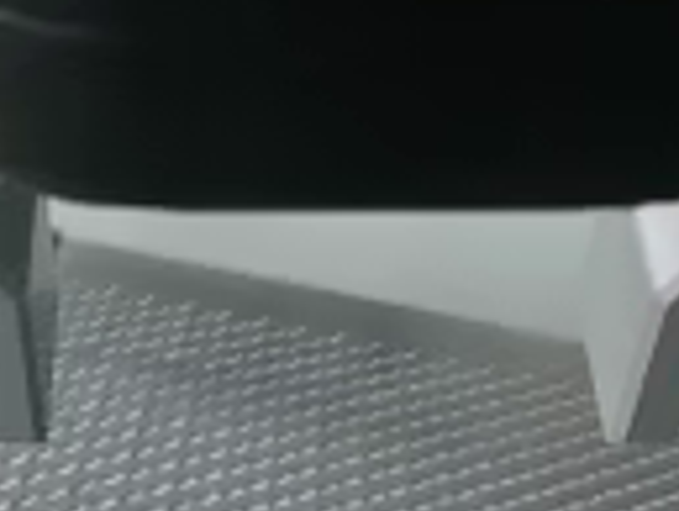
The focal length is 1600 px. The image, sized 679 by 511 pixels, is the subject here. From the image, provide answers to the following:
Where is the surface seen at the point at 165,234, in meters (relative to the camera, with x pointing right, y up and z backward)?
(-0.100, 0.012, -0.922)

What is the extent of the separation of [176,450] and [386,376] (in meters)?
0.152

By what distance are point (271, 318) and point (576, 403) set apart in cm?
16.1

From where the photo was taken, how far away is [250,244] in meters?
1.006

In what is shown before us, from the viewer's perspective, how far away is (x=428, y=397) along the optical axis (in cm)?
78.8

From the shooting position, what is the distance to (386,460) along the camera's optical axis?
714 millimetres

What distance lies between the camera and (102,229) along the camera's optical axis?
2.971 ft

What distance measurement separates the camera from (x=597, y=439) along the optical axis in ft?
2.568

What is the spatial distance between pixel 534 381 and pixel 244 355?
0.511 ft

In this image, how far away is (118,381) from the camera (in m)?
0.730

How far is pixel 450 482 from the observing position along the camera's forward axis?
27.94 inches

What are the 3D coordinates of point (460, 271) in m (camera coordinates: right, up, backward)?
(0.090, -0.012, -1.208)

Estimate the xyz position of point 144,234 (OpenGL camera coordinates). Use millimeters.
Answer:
(-111, 12, -910)

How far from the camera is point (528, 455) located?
0.749 m

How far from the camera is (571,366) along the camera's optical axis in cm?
86.4
